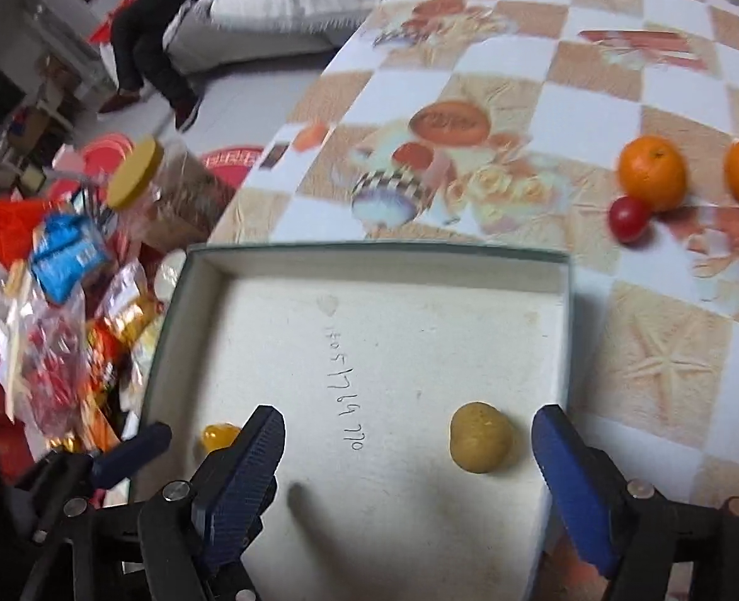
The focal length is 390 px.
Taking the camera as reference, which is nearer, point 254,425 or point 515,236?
point 254,425

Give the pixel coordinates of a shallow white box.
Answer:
[555, 334]

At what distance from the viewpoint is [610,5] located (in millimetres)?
211

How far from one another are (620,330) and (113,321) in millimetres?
573

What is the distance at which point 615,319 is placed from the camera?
0.147 metres

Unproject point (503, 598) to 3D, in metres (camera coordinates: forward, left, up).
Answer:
(0.120, -0.053, -0.125)

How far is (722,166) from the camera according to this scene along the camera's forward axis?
142 millimetres

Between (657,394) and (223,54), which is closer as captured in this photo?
(657,394)

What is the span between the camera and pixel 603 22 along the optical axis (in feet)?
0.683

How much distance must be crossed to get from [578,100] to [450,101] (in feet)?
0.276

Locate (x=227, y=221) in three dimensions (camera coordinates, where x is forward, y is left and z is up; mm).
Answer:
(269, 105, 58)

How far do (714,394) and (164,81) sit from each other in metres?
2.032

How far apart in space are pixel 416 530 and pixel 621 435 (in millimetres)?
97

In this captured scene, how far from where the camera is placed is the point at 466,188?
201mm

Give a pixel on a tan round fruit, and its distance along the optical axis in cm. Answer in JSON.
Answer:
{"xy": [480, 436], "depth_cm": 13.1}

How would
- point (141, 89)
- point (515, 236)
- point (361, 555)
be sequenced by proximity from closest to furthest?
1. point (361, 555)
2. point (515, 236)
3. point (141, 89)

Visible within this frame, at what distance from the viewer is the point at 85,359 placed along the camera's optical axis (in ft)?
1.397

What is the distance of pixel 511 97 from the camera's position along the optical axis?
8.35 inches

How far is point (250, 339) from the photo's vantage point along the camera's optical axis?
215mm
